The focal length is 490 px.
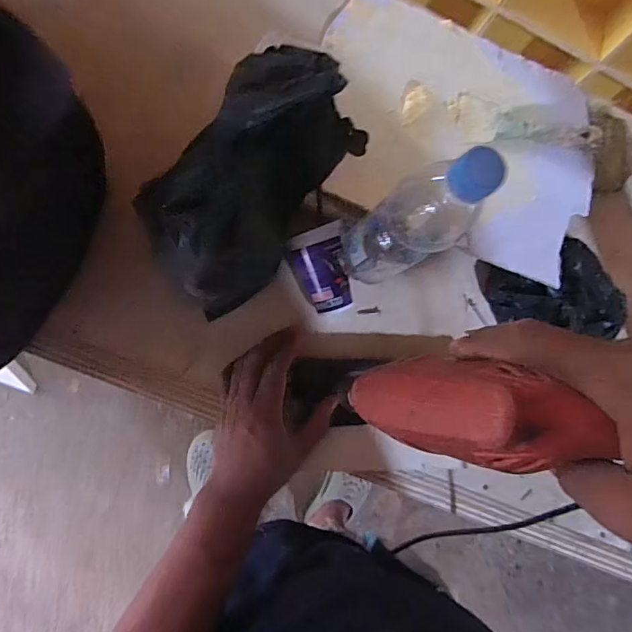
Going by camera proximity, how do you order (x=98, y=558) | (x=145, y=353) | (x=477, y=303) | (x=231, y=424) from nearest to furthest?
1. (x=231, y=424)
2. (x=145, y=353)
3. (x=477, y=303)
4. (x=98, y=558)

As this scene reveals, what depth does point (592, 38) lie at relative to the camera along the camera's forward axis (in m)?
1.433

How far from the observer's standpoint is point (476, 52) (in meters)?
0.609

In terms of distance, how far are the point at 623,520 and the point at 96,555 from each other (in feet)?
4.704

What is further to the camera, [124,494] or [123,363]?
[124,494]

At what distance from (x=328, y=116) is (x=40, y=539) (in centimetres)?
138.0

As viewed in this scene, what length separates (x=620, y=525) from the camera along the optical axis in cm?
20.4

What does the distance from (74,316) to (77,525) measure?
1089 millimetres

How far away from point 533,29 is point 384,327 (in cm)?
130.2

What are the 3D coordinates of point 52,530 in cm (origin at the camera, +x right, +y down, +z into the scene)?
(-73.0, 59.1, 127.7)

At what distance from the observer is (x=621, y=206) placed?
25.69 inches

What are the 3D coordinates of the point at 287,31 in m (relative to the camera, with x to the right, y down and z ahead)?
(-0.035, -0.318, 0.555)

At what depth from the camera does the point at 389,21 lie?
0.603m

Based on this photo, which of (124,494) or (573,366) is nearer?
(573,366)

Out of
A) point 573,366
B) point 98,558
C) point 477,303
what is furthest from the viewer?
point 98,558

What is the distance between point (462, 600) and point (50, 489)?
1.253 metres

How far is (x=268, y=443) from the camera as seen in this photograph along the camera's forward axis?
436mm

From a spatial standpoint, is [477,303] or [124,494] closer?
[477,303]

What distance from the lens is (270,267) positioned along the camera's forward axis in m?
0.502

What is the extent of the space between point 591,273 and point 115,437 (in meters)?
1.213

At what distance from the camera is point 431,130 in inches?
22.42

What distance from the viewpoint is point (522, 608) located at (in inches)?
59.76

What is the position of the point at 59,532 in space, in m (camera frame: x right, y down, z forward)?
(-0.711, 0.599, 1.281)
